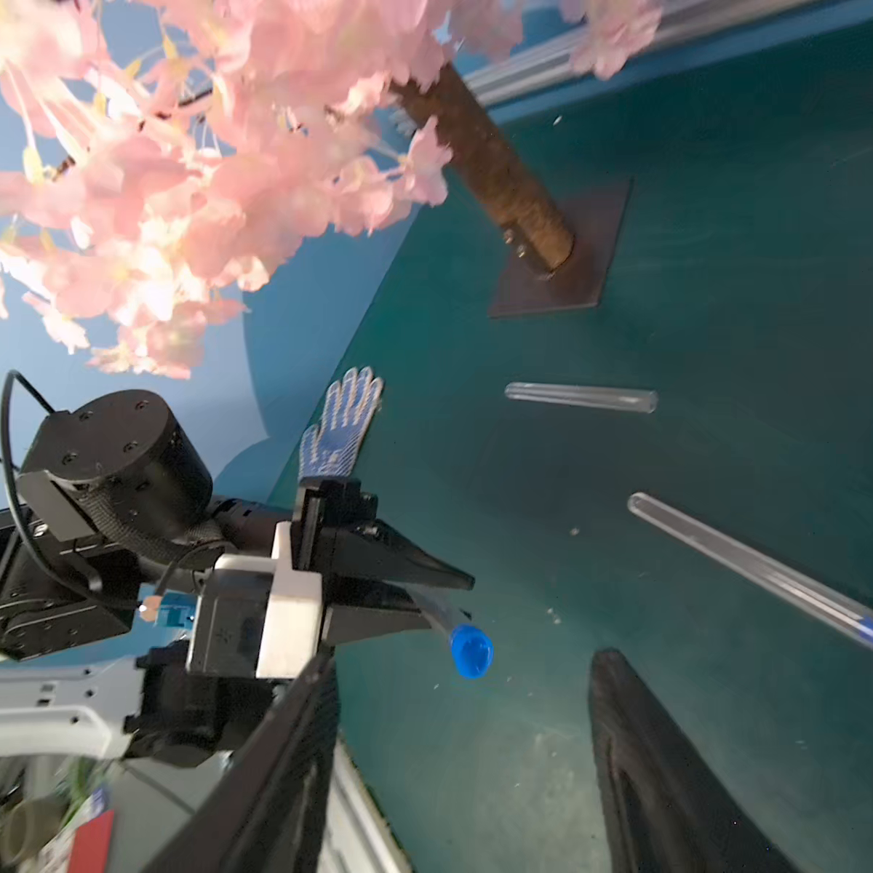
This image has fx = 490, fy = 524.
| the blue stopper offset from fingertips along pointing direction (cm) | 7.6 |
| the bare tube L-R distance from jaws (cm; use signs: + is right) | 11.0 |
| approach-axis distance from the gripper tips to the bare tube (cm) | 32.7 |
